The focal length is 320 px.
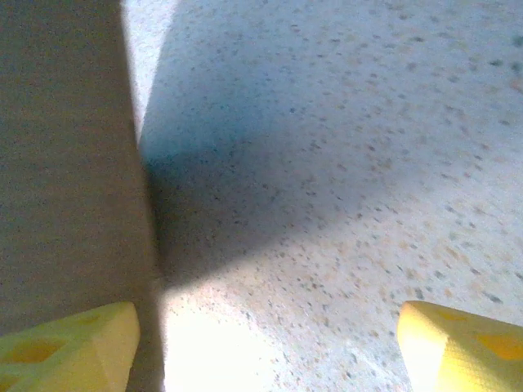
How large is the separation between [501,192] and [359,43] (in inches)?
3.79

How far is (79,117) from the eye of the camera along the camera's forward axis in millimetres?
109

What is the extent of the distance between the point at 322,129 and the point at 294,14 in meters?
0.076

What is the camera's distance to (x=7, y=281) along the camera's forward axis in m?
0.093

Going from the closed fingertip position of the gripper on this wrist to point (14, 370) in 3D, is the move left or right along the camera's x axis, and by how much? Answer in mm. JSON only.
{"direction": "left", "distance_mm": 48}

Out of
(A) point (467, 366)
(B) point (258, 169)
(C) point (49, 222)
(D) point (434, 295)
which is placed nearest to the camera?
(A) point (467, 366)

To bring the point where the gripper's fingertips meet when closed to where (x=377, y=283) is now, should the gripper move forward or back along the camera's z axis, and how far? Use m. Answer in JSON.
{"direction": "forward", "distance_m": 0.063}

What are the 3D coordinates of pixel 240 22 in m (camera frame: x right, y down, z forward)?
(-0.016, -0.127, 0.230)

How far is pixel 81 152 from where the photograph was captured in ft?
0.356

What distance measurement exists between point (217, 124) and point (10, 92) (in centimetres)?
16.1

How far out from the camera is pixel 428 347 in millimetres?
77

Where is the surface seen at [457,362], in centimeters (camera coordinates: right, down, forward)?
(4.1, 3.4, 6.6)

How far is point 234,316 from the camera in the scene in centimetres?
23.8

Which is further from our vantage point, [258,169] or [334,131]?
[258,169]

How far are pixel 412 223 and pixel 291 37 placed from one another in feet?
0.430

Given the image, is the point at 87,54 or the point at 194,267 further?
the point at 194,267

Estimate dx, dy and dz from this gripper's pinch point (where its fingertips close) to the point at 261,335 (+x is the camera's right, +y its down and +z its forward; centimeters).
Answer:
(-0.2, 5.8, 12.3)

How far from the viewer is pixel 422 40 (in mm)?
139

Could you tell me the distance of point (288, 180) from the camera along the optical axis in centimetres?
19.8

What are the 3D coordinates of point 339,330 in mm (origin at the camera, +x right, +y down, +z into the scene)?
(41, 71, 172)

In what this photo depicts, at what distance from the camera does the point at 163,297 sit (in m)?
0.322

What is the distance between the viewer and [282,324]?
7.99 inches

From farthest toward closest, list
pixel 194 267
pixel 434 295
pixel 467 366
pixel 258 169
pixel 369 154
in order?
pixel 194 267
pixel 258 169
pixel 369 154
pixel 434 295
pixel 467 366

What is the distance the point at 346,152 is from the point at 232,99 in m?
0.108

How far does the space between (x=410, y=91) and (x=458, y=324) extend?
107 mm

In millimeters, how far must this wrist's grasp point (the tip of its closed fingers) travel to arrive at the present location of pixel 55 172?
82

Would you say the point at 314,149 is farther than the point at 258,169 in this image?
No
